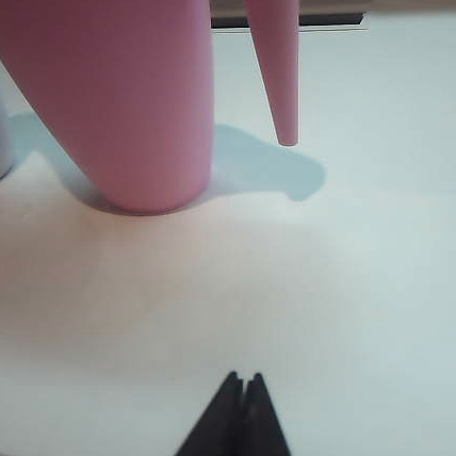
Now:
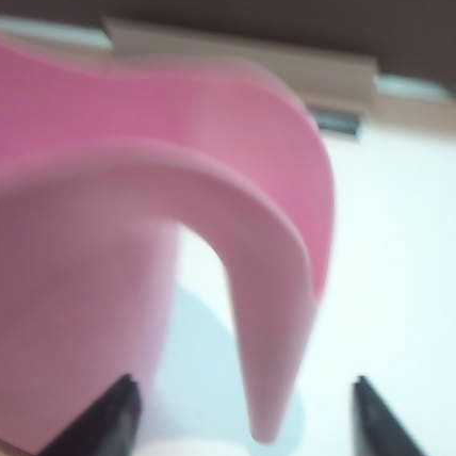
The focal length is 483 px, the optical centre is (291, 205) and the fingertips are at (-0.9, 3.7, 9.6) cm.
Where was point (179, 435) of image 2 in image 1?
[232, 191]
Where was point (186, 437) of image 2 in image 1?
[237, 191]
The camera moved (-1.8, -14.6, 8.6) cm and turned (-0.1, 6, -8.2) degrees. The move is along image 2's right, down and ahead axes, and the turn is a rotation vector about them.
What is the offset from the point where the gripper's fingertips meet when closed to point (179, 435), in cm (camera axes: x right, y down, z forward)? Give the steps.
In image 1: (232, 191)
Lens distortion: small
Without the rotation = (232, 191) rotated by (0.1, -6, 8.2) degrees = (183, 178)
Parallax in y = 178 − 435 = -257 px
Pixels from centre = 178 − 205 = -27 px
Depth = (focal length × move down − pixels from centre × move ahead) / parallax = (483 × (-14.6) − (-27) × 8.6) / (-257) = (-7051.8 − (-232.2)) / (-257) = -6819.6 / (-257) = 26.5 cm
Right of the camera = (x − centre x) × depth / focal length = (179 − 291) × 26.5 / 483 = -6.1 cm
Down from the camera = (y − centre y) × depth / focal length = (435 − 205) × 26.5 / 483 = 12.6 cm
From the fingertips = (right, down, depth) − fingertips = (-6.1, 12.6, 26.5) − (-0.9, 3.7, 9.6) = (-5.2, 8.9, 16.9) cm
Would closing now pinch that exact spot? no
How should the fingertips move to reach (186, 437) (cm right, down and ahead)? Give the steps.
In image 1: (237, 191)
Lens distortion: small
Without the rotation = (237, 191) rotated by (0.1, -6, 8.2) degrees = (188, 179)
Parallax in y = 179 − 437 = -258 px
Pixels from centre = 179 − 205 = -26 px
Depth = (focal length × move down − pixels from centre × move ahead) / parallax = (483 × (-14.6) − (-26) × 8.6) / (-258) = (-7051.8 − (-223.6)) / (-258) = -6828.2 / (-258) = 26.5 cm
Right of the camera = (x − centre x) × depth / focal length = (186 − 291) × 26.5 / 483 = -5.8 cm
Down from the camera = (y − centre y) × depth / focal length = (437 − 205) × 26.5 / 483 = 12.7 cm
From the fingertips = (right, down, depth) − fingertips = (-5.8, 12.7, 26.5) − (-0.9, 3.7, 9.6) = (-4.9, 9.0, 16.9) cm
Would closing now pinch that exact spot? no
